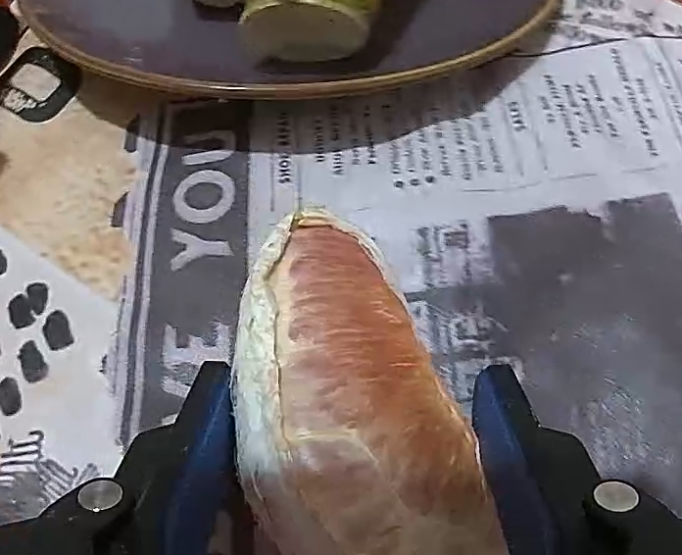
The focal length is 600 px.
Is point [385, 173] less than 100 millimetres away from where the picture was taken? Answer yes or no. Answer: no
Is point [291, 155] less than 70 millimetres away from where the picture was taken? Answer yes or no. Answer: no
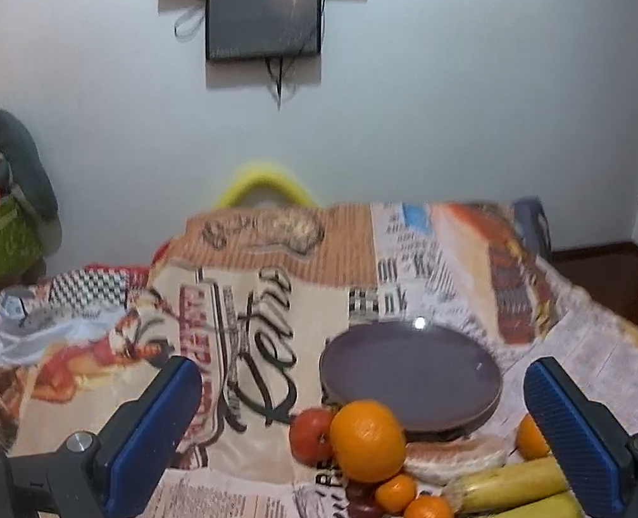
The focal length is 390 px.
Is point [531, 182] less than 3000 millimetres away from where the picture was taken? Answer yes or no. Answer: yes
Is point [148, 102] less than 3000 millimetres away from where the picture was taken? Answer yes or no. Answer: yes
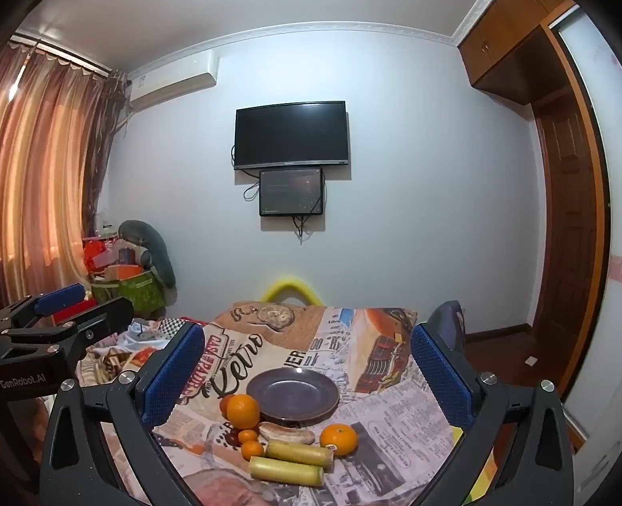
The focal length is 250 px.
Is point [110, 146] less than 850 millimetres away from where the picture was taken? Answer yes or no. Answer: no
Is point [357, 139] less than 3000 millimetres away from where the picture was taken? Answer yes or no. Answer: yes
